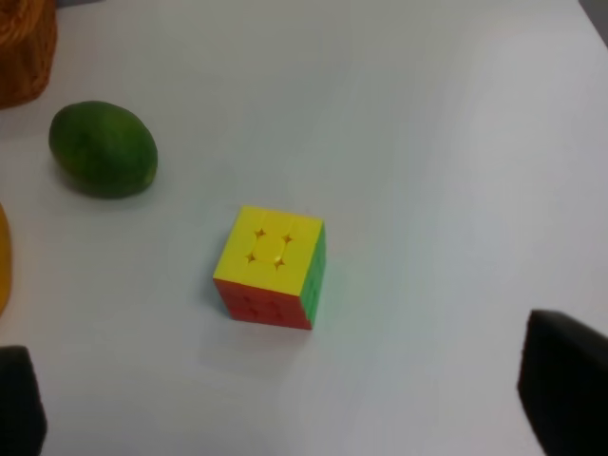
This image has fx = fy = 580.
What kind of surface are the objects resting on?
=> A plain, light grey-white tabletop
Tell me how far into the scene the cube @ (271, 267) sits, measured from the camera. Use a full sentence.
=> In this image, the depth of the cube @ (271, 267) is roughly 0.329 m.
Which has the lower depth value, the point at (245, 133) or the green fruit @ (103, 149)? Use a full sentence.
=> Of the two, the point at (245, 133) and the green fruit @ (103, 149), the one nearest the camera is the green fruit @ (103, 149).
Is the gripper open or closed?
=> The gripper is open.
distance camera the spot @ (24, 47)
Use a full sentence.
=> Looking through the camera, the spot @ (24, 47) is about 0.443 m away.
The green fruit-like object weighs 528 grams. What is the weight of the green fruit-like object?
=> The green fruit-like object weighs 528 grams.
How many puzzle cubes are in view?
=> One puzzle cube
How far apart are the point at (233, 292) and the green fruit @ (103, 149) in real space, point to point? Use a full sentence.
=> From the point at (233, 292) to the green fruit @ (103, 149) it is 0.138 m.
